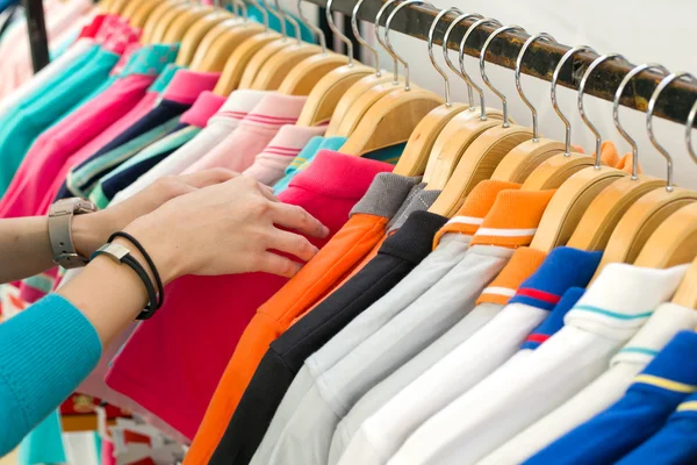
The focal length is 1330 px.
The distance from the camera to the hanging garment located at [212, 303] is 1.31 m.
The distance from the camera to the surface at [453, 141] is 1.23 m.
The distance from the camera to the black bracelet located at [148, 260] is 1.21 m.
